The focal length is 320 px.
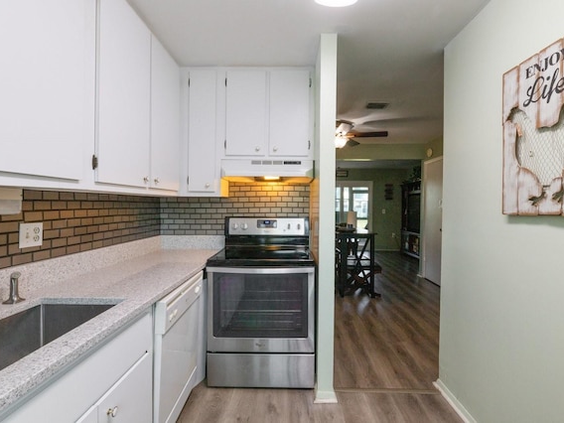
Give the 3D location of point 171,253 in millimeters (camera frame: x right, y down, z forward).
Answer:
(-896, 342, 2612)

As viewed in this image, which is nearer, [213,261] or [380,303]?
[213,261]

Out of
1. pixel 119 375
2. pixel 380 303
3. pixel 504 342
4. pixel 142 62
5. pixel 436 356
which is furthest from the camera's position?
pixel 380 303

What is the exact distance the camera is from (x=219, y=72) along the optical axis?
2.57 metres

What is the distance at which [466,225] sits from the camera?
6.48ft

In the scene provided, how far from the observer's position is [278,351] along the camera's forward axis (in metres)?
2.20

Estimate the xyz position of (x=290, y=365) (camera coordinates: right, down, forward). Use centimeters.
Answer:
(6, 105, 221)

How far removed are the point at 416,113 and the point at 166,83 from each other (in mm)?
2994

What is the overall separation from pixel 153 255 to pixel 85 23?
5.35ft

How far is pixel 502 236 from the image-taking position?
1.63 meters

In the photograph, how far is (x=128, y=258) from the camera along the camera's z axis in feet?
7.63

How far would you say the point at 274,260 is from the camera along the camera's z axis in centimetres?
223

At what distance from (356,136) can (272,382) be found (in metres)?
3.35

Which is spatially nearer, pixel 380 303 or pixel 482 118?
pixel 482 118

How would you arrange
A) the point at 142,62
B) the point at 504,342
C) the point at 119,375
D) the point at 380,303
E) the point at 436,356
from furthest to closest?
the point at 380,303
the point at 436,356
the point at 142,62
the point at 504,342
the point at 119,375

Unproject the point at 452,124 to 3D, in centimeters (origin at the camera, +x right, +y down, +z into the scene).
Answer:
(114, -58, 216)

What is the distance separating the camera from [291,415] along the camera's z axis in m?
1.97

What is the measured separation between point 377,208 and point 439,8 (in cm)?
772

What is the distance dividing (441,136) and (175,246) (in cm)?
439

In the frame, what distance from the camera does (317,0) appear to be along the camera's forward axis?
1.67 metres

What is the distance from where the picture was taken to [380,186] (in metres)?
9.22

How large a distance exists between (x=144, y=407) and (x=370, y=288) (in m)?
3.67

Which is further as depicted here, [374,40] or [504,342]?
[374,40]
